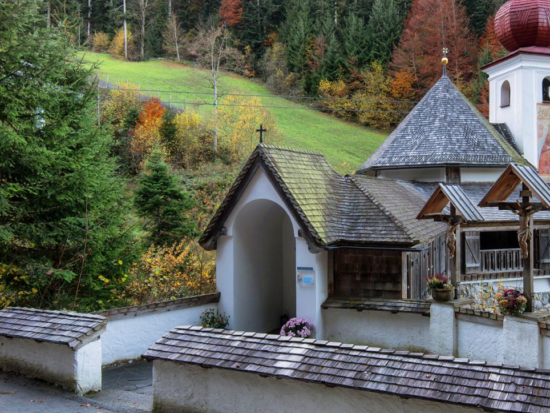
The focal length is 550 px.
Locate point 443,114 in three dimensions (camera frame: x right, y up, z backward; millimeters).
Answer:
(5298, 2891, -16851)

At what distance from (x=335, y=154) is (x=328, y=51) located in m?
12.5

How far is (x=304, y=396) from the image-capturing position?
224 inches

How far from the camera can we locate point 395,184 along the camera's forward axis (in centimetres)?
1373

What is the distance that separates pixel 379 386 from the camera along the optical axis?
501 cm

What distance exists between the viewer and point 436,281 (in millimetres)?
8079

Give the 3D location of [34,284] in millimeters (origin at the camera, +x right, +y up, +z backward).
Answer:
(-4340, -1420, -10661)

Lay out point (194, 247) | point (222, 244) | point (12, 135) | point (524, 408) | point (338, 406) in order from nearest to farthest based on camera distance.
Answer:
1. point (524, 408)
2. point (338, 406)
3. point (12, 135)
4. point (222, 244)
5. point (194, 247)

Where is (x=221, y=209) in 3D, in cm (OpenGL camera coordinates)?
(-101, -6, -1081)

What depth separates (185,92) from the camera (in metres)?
35.9

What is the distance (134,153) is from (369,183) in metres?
19.7

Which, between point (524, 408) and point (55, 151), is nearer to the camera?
point (524, 408)

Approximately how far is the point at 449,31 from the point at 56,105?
33.1 meters

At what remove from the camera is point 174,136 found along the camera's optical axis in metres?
30.1

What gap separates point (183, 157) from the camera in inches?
1169

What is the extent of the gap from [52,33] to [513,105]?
1477 cm

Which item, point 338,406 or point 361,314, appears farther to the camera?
point 361,314

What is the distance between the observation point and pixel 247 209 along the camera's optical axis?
36.1 feet

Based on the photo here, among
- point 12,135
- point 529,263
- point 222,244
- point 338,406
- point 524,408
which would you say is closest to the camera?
point 524,408

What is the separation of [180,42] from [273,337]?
1825 inches

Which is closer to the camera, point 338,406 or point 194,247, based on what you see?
point 338,406

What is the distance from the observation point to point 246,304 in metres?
11.3

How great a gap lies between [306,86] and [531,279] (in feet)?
125
